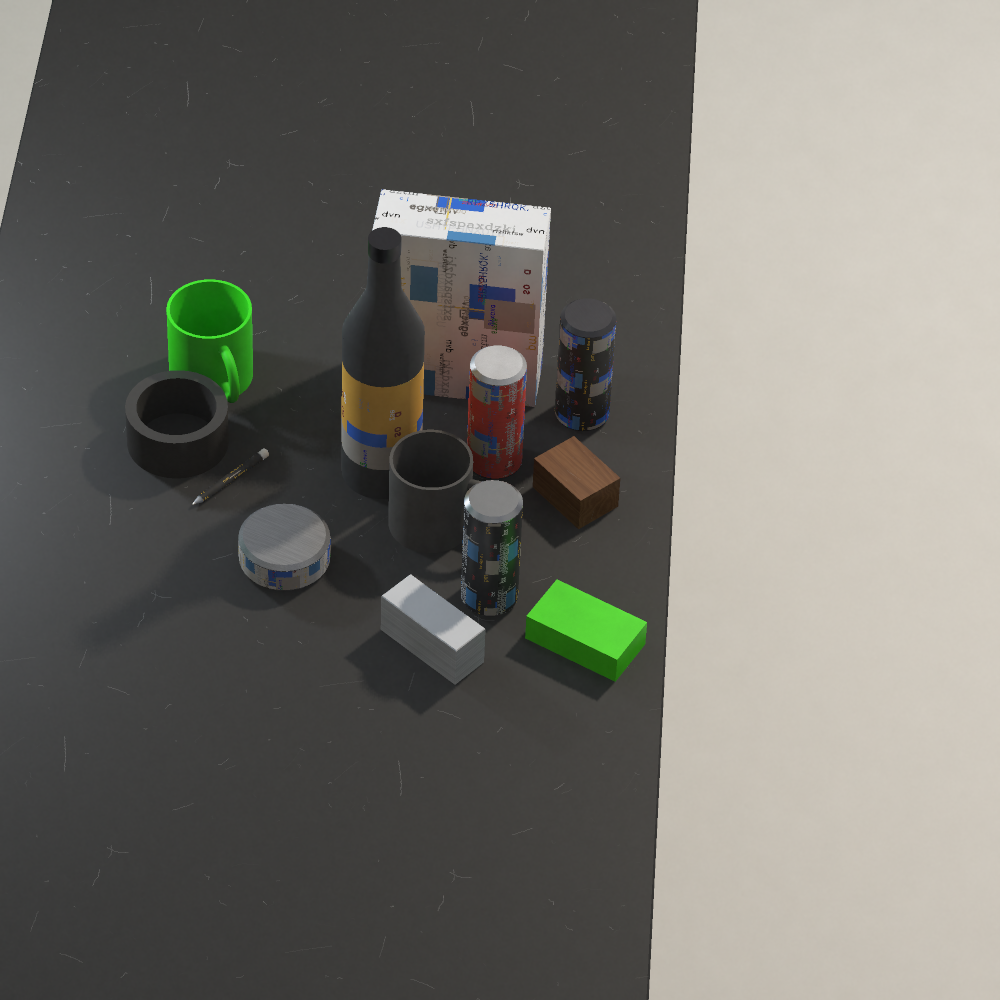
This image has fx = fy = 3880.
Range to the can @ 496,411?
approx. 11.9 ft

Camera-to-pen @ 231,476 range?
approx. 12.1 ft

Which lies at a shorter distance from the camera: the spot at 704,825 or the spot at 237,458?
the spot at 237,458

Where along the depth axis is the spot at 796,41, counting from the camera?
approx. 17.6 ft

Find the depth of the spot at 689,326.
approx. 16.3 ft

Let me know the depth of the spot at 846,543.
approx. 15.5 ft

